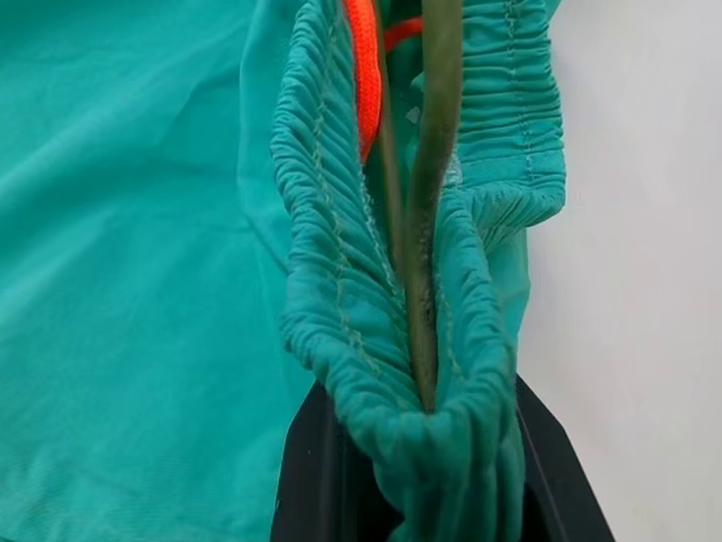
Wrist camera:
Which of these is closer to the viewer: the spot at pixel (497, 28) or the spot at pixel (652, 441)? the spot at pixel (497, 28)
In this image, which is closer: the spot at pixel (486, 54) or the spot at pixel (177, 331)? the spot at pixel (486, 54)
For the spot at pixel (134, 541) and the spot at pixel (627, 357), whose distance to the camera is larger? the spot at pixel (627, 357)
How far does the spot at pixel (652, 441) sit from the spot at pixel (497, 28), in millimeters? 133 millimetres
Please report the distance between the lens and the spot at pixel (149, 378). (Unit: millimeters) 136 millimetres
